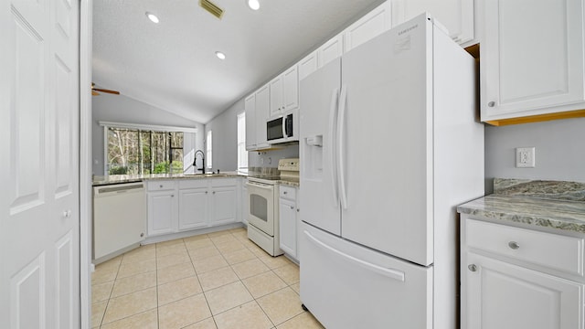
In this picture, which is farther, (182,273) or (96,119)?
(96,119)

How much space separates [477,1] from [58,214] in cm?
240

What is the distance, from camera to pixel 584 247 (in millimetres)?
776

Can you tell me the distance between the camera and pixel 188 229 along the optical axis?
3309 millimetres

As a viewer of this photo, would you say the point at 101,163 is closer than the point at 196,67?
No

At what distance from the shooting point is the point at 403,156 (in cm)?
101

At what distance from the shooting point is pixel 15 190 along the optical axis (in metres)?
0.68

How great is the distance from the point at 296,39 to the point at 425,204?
104 inches

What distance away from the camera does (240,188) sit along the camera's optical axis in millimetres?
3734

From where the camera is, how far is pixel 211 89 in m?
4.90

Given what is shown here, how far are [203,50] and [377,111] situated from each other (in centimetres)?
328

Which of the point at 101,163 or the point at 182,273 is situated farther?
the point at 101,163

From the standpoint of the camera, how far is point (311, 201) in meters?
1.57

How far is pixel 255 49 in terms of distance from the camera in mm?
3115

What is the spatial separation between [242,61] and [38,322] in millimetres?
3513

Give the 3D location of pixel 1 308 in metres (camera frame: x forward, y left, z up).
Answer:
(0.59, 0.79, -0.39)

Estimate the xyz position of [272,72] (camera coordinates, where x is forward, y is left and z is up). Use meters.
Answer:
(3.78, 0.34, 1.60)

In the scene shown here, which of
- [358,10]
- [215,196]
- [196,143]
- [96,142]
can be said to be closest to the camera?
[358,10]

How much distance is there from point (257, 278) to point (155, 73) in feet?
15.9

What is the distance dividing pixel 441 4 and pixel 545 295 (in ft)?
5.09

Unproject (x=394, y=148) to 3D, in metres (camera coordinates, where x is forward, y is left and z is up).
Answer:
(1.04, -0.49, 0.08)

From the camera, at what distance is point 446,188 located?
3.43ft

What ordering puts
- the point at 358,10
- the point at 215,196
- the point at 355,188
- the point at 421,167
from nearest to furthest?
the point at 421,167
the point at 355,188
the point at 358,10
the point at 215,196
